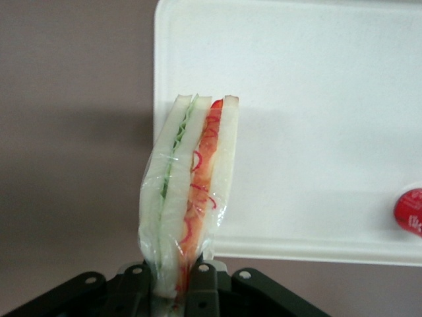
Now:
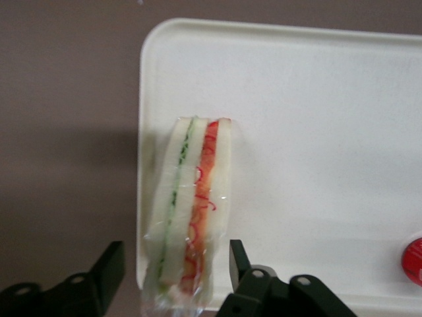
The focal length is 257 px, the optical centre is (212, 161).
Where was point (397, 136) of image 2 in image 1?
[396, 94]
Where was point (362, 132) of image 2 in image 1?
[363, 90]
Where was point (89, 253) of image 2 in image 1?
[109, 206]
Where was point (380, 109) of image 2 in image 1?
[380, 67]
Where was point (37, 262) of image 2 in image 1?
[63, 215]
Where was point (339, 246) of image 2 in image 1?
[338, 198]
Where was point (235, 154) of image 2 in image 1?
[244, 113]
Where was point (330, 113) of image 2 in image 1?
[333, 72]
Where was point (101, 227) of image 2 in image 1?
[120, 182]
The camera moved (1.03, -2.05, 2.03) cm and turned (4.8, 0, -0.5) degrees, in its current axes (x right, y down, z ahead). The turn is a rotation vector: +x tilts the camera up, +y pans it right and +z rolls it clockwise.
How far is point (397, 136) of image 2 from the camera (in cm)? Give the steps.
In image 1: (396, 94)
Lens distortion: small
Corrected for the turn = (396, 94) rotated by (-4.8, 0, 0.5) degrees = (393, 118)
Shift in y = 118 - 136 = -18 px
Pixels from centre = 118 - 161 = -43 px
Depth = (focal length * move down - pixels from centre * move ahead) / shift = (257 * (-2.05) - (-43) * 2.03) / (-18) = (-526.85 - (-87.29)) / (-18) = -439.56 / (-18) = 24.4 cm
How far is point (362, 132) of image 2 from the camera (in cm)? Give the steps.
In image 1: (363, 90)
Lens distortion: small
Corrected for the turn = (363, 90) rotated by (-4.8, 0, 0.5) degrees = (361, 114)
Shift in y = 114 - 132 = -18 px
Pixels from centre = 114 - 161 = -47 px
Depth = (focal length * move down - pixels from centre * move ahead) / shift = (257 * (-2.05) - (-47) * 2.03) / (-18) = (-526.85 - (-95.41)) / (-18) = -431.44 / (-18) = 24.0 cm
